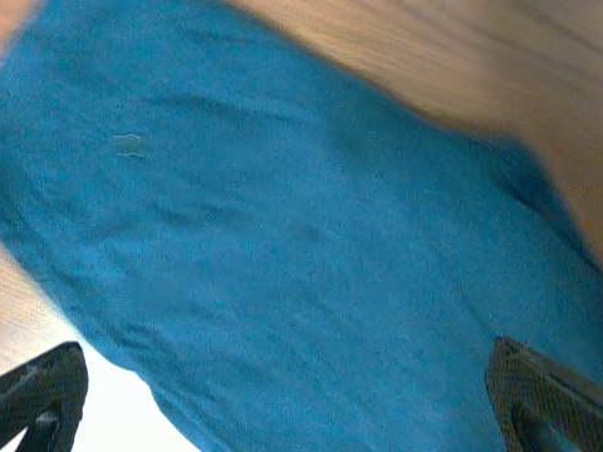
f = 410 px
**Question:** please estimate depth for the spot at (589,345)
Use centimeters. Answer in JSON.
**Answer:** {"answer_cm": 30.9}

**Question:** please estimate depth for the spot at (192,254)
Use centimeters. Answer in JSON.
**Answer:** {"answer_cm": 28.9}

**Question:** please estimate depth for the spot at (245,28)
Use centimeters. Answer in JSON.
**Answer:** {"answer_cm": 29.9}

